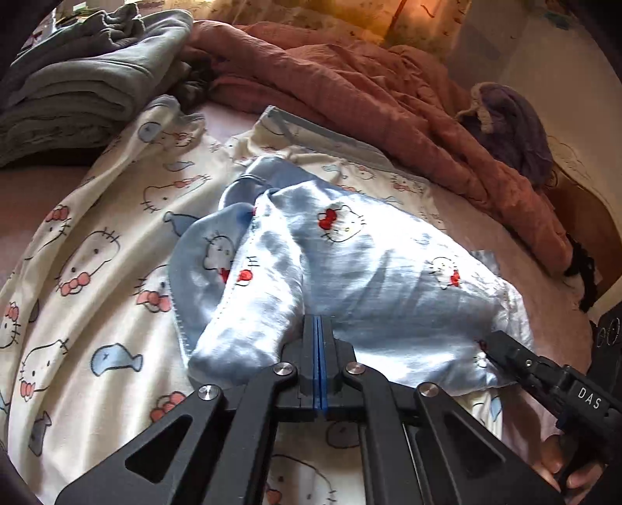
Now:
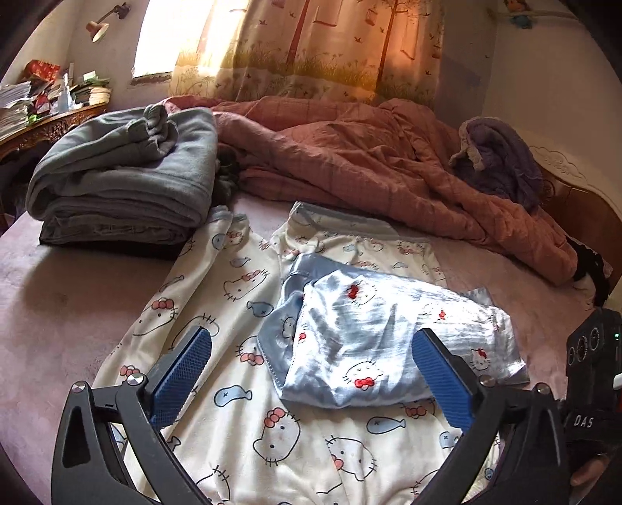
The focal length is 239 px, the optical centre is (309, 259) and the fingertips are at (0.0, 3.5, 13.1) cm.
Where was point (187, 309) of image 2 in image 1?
[87, 221]
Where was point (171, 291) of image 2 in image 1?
[70, 196]
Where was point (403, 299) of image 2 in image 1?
[404, 243]
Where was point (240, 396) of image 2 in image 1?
[122, 364]
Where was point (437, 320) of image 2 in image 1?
[448, 286]
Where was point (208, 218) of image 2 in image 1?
[145, 106]
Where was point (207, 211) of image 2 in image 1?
[146, 99]
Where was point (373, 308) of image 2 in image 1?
[354, 251]
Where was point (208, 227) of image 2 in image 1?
[141, 115]
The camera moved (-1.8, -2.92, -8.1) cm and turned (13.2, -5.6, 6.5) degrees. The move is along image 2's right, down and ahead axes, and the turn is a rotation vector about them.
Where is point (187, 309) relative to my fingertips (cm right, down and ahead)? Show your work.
Match in image 1: (87, 221)
Lens distortion: too large to triangulate
Depth ≈ 19.4 cm
Right of the camera ≈ -11.2 cm
Down from the camera ≈ 4.6 cm
Offset = (right, down, depth) − fingertips = (-11.2, 4.6, 19.4) − (0.0, 3.5, 13.1) = (-11.2, 1.1, 6.3) cm
Between the fingers? no
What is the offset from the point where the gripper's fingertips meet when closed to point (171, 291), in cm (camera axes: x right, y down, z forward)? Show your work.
Match in image 1: (70, 196)
Lens distortion: too large to triangulate
Depth ≈ 18.6 cm
Right of the camera ≈ -12.3 cm
Down from the camera ≈ 2.9 cm
Offset = (right, down, depth) − fingertips = (-12.3, 2.9, 18.6) − (0.0, 3.5, 13.1) = (-12.3, -0.6, 5.5) cm
Between the fingers? no
